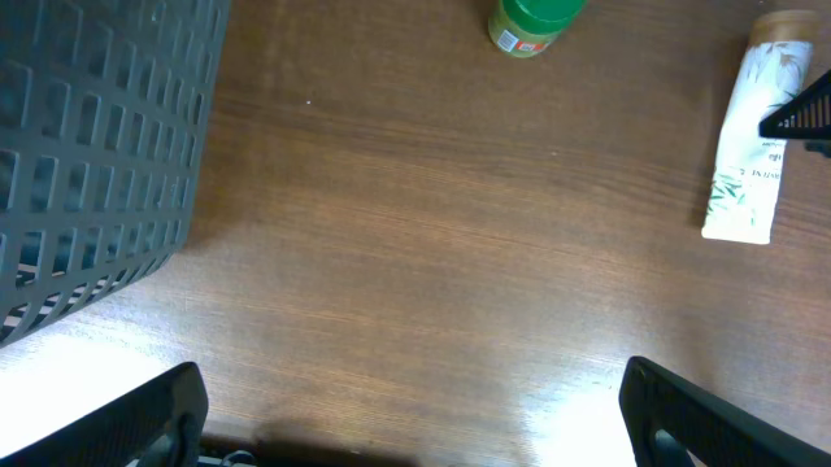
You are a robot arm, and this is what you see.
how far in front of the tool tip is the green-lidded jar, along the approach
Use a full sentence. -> Looking down the gripper's axis, the fingertips are behind the green-lidded jar by 12.4 inches.
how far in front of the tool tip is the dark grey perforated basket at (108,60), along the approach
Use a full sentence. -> Looking down the gripper's axis, the fingertips are behind the dark grey perforated basket by 6.8 inches.
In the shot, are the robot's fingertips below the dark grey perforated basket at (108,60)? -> Yes.
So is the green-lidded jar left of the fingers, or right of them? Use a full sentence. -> Aligning the TCP with the green-lidded jar requires a shift to the right.
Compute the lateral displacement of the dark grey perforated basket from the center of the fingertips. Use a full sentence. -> I need to move sideways to line up with the dark grey perforated basket, and the move is 6.6 inches to the left.
